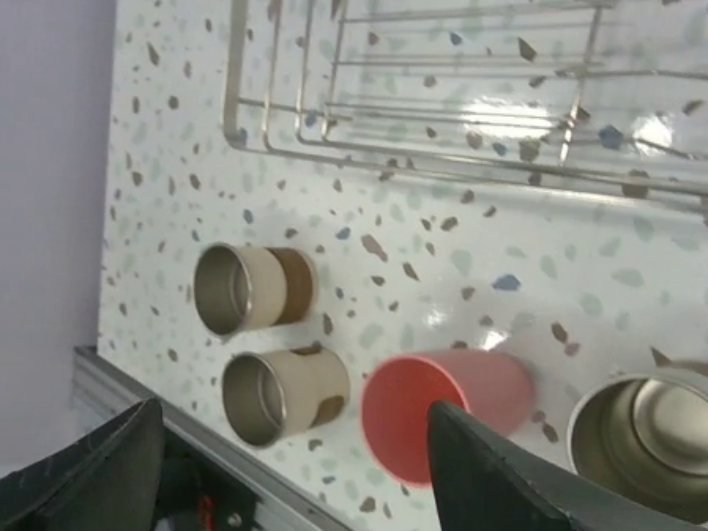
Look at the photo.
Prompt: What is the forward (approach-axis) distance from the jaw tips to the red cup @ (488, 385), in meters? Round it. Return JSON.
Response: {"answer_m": 0.13}

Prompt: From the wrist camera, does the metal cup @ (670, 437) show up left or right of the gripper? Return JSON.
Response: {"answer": "right"}

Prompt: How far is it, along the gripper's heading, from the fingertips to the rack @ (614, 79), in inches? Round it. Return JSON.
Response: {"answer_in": 10}

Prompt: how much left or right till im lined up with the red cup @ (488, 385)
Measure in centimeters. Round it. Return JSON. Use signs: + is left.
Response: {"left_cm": -11}

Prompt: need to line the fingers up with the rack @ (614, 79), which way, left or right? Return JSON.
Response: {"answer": "right"}

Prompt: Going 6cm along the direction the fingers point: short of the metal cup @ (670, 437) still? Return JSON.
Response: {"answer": true}

